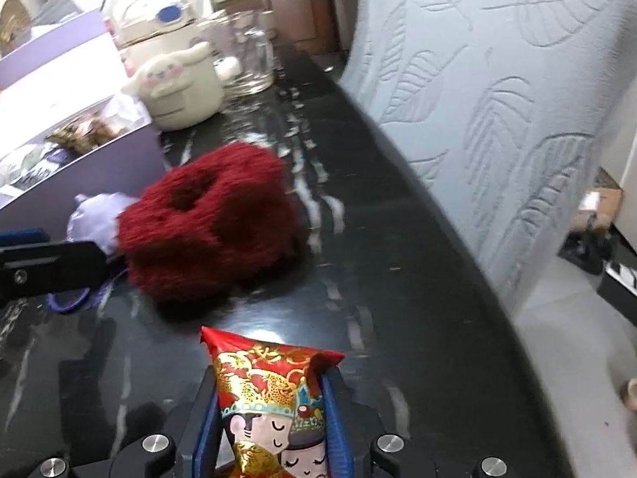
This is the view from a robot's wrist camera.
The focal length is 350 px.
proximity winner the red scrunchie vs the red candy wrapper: The red candy wrapper
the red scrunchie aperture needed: 0.087 meters
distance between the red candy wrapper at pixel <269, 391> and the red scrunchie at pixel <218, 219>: 0.092 meters
